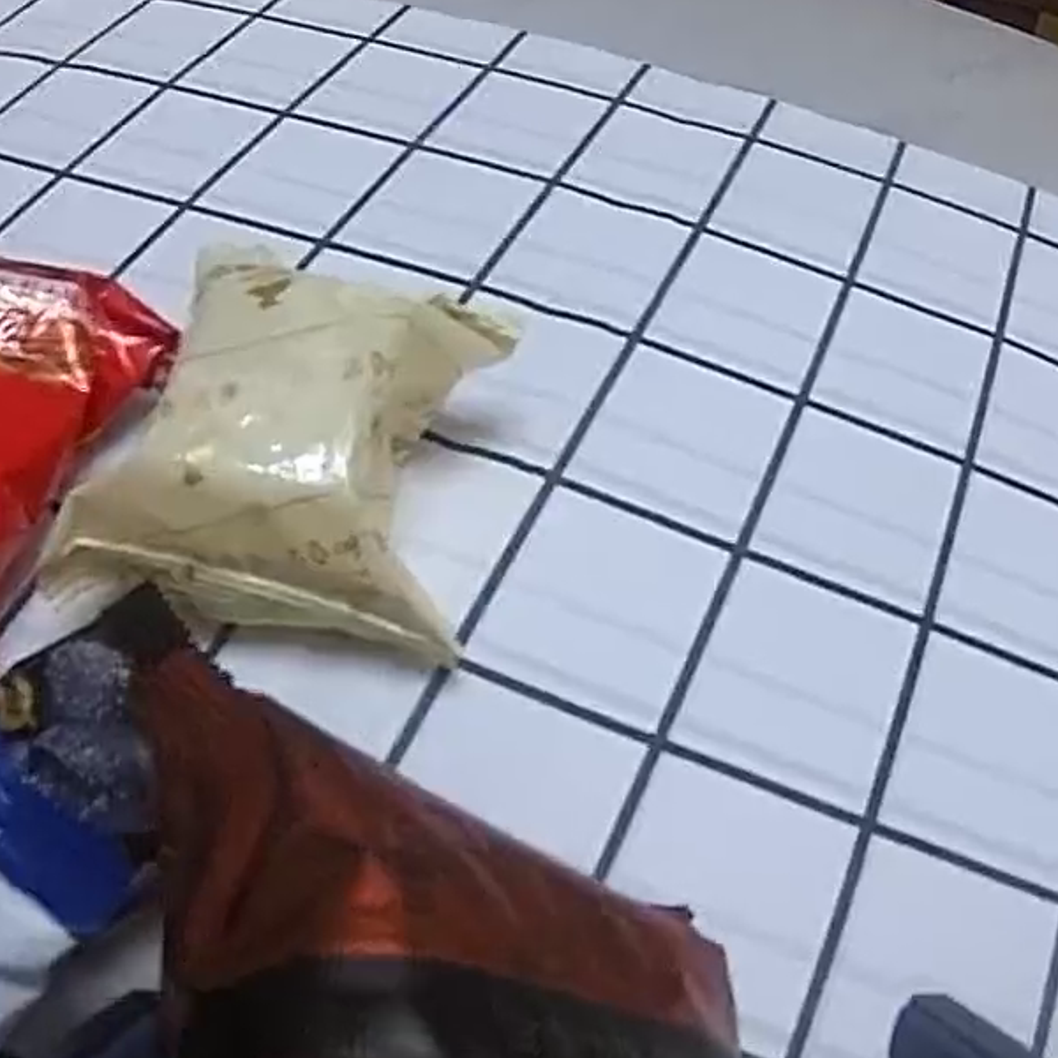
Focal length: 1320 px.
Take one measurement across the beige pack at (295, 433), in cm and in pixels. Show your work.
True span: about 6.1 cm
Edges: (247, 624), (336, 275)
Apparent span = sqrt((336 - 247)^2 + (624 - 275)^2) = 360 px
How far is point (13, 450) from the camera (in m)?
0.216
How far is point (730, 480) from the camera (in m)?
0.260
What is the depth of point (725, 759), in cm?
22.4
